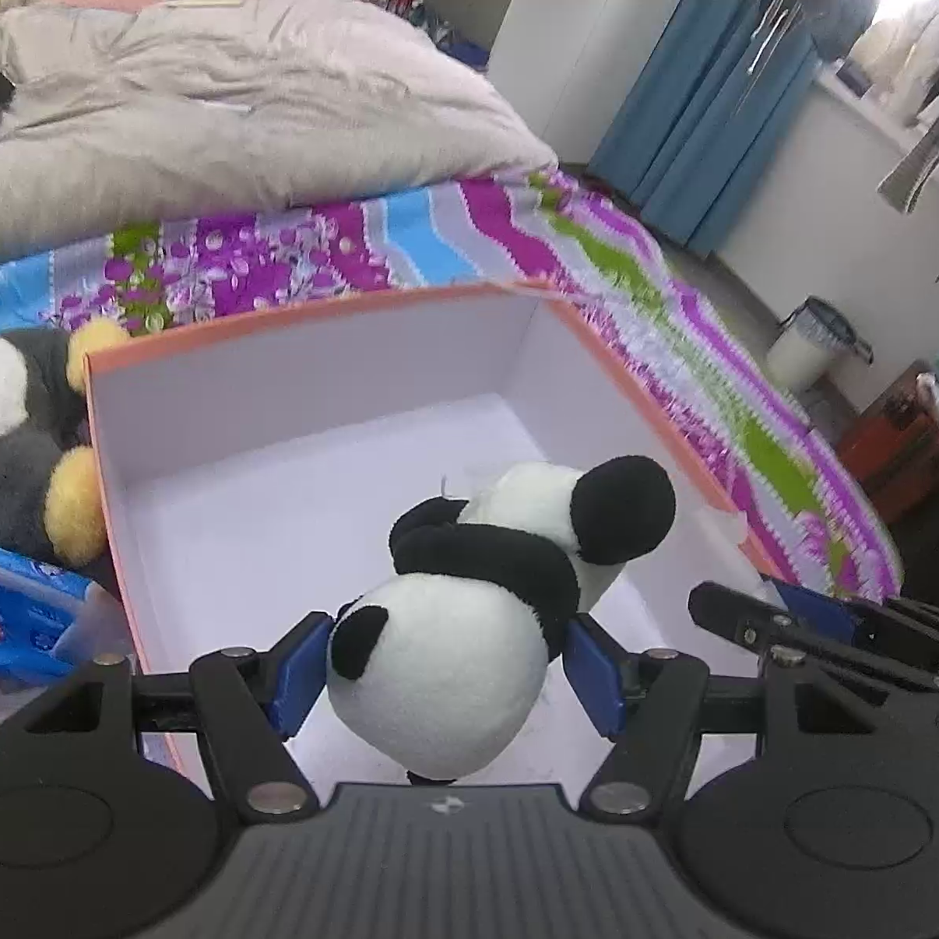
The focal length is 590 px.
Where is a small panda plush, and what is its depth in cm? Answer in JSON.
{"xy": [441, 659], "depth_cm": 12.6}
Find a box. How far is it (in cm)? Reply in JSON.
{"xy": [263, 448], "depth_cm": 38.8}
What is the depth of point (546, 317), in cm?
39.9
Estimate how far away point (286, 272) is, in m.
0.473
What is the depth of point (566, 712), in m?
0.318
